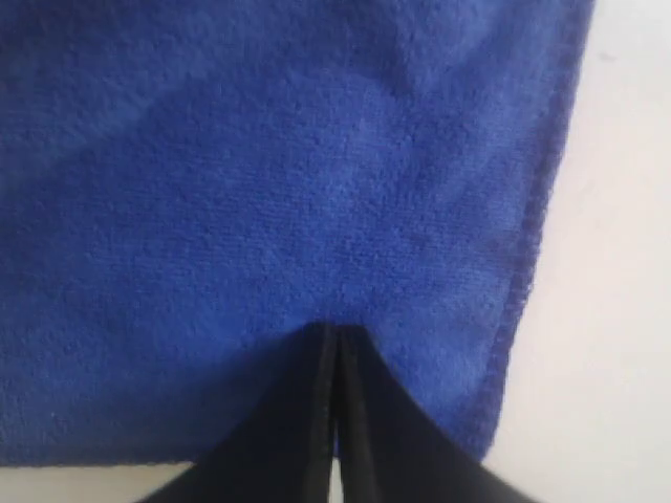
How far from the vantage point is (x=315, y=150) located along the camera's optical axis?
0.361 ft

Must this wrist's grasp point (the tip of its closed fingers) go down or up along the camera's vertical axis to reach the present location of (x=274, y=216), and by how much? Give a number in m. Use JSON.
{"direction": "up", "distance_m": 0.035}

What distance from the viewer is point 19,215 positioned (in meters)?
0.10

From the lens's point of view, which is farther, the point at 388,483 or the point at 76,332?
the point at 76,332

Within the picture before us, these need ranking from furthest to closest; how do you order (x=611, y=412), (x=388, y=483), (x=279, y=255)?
(x=611, y=412) > (x=279, y=255) > (x=388, y=483)

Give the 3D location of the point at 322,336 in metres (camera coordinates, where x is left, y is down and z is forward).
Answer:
(0.002, 0.022, 0.108)

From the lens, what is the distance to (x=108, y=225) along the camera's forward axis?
105 mm

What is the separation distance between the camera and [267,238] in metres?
0.11

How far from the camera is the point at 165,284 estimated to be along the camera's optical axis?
110mm

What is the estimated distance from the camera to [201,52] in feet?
0.33

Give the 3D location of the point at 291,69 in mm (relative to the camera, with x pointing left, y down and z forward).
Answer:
(9, -33, 105)

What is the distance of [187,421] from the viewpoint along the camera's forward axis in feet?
0.38

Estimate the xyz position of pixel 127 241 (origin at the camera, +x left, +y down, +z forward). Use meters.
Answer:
(0.043, 0.002, 0.107)

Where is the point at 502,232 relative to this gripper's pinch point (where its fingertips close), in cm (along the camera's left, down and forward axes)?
(-4.1, -3.2, 0.4)

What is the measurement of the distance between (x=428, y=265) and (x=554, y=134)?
0.04m

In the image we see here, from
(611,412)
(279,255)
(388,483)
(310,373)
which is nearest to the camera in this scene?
(388,483)

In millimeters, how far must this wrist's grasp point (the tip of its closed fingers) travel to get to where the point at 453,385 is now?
32

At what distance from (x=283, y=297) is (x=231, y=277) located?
0.041 ft

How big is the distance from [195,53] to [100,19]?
0.057ft

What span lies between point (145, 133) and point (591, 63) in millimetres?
100

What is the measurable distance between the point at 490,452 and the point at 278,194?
9.4cm

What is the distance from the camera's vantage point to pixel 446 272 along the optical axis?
0.401 feet

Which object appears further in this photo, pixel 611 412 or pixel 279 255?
pixel 611 412

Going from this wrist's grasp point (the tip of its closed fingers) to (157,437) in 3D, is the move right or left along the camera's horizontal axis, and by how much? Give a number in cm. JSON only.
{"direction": "left", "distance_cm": 3.9}

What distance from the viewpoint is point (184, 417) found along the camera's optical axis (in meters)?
0.12

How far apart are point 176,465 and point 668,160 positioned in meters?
0.14
